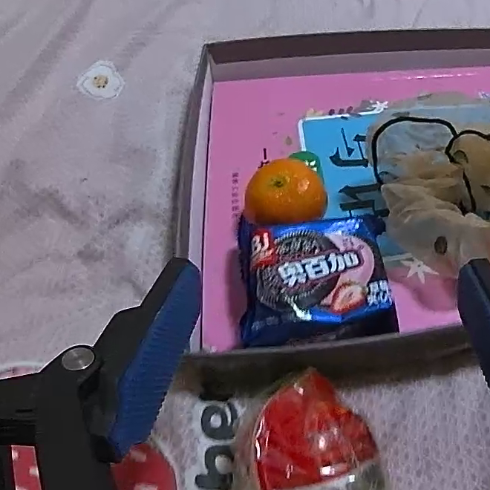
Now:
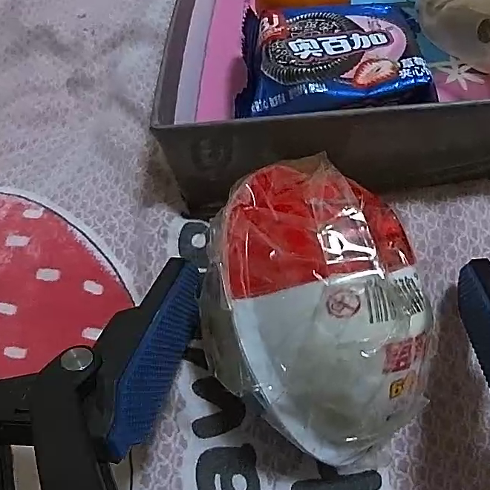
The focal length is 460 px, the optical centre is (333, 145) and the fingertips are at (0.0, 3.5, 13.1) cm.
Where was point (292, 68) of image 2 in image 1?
[282, 297]
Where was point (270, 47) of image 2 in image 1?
[263, 273]
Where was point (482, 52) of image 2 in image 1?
[438, 259]
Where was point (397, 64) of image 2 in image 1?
[366, 289]
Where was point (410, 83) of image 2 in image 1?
[376, 309]
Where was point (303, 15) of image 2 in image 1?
[288, 233]
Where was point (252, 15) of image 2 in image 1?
[244, 222]
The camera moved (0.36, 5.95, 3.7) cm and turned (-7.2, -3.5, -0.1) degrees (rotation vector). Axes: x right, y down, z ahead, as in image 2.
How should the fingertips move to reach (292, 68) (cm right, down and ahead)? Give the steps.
Match in image 1: (282, 297)
Lens distortion: small
Without the rotation = (282, 297) rotated by (7.2, 3.5, 0.1) degrees = (311, 234)
Disparity in y = 234 - 68 = 166 px
Pixels from centre = 234 - 145 = 89 px
Depth = (focal length * move down - pixels from centre * move ahead) / disparity = (460 * 5.95 - 89 * 3.7) / 166 = (2737 - 329.3) / 166 = 2407.7 / 166 = 14.5 cm
Right of the camera = (x - centre x) * depth / focal length = (292 - 333) * 14.5 / 460 = -1.3 cm
Down from the camera = (y - centre y) * depth / focal length = (68 - 145) * 14.5 / 460 = -2.4 cm
From the fingertips = (right, down, depth) - fingertips = (-1.3, -2.4, 14.5) - (0.0, 3.5, 13.1) = (-1.3, -5.9, 1.4) cm
Between the fingers? no
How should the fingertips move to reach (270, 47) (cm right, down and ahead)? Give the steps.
Match in image 1: (263, 273)
Lens distortion: small
Without the rotation = (263, 273) rotated by (7.2, 3.5, 0.1) degrees = (293, 212)
Disparity in y = 212 - 47 = 165 px
Pixels from centre = 212 - 145 = 67 px
Depth = (focal length * move down - pixels from centre * move ahead) / disparity = (460 * 5.95 - 67 * 3.7) / 165 = (2737 - 247.9) / 165 = 2489.1 / 165 = 15.1 cm
Right of the camera = (x - centre x) * depth / focal length = (270 - 333) * 15.1 / 460 = -2.1 cm
Down from the camera = (y - centre y) * depth / focal length = (47 - 145) * 15.1 / 460 = -3.2 cm
From the fingertips = (right, down, depth) - fingertips = (-2.1, -3.2, 15.1) - (0.0, 3.5, 13.1) = (-2.1, -6.7, 2.0) cm
Between the fingers? no
